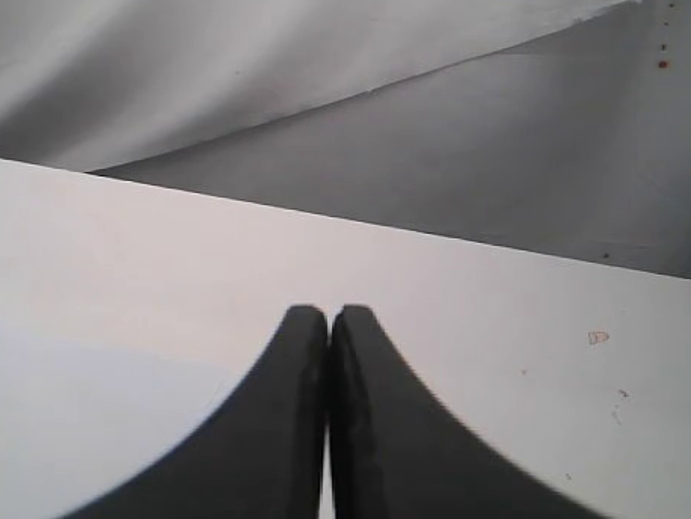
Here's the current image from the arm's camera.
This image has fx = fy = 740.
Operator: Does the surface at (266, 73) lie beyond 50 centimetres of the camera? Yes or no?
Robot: yes
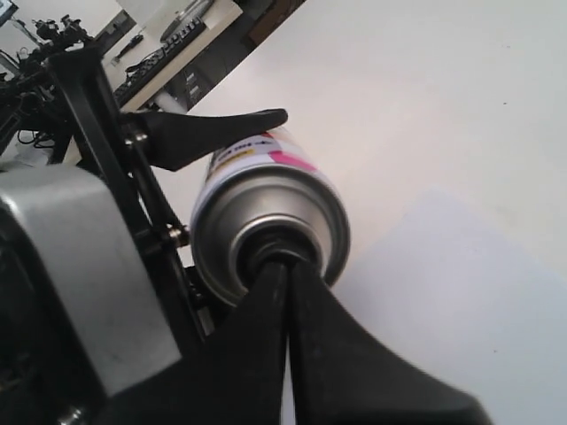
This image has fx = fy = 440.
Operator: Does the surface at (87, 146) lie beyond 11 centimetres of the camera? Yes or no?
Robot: yes
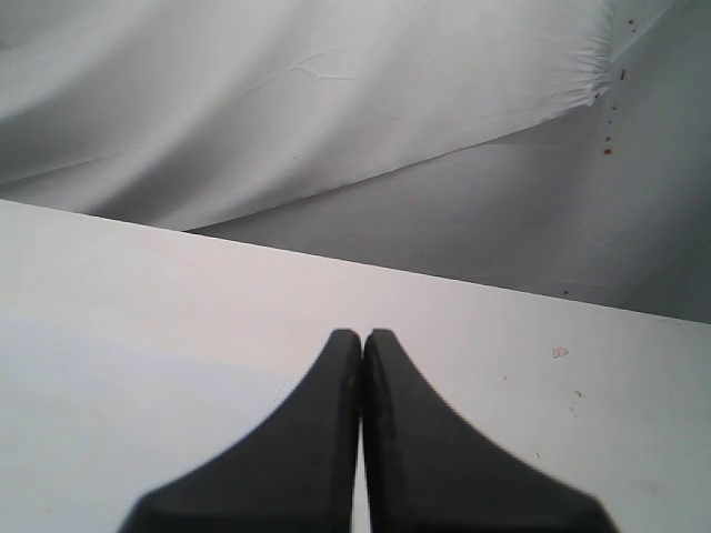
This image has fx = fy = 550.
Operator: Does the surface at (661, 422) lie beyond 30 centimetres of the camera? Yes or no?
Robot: yes
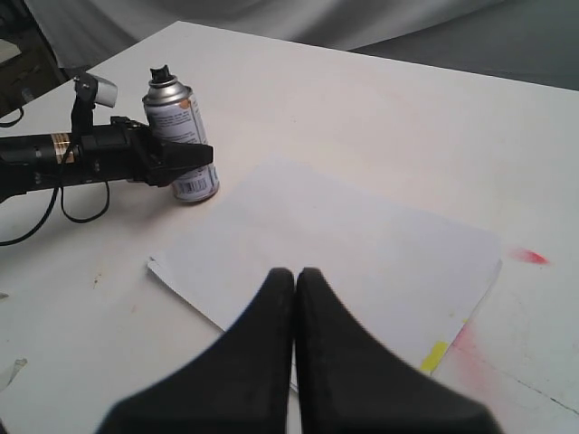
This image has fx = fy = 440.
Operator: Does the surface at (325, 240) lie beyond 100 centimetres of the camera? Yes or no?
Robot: no
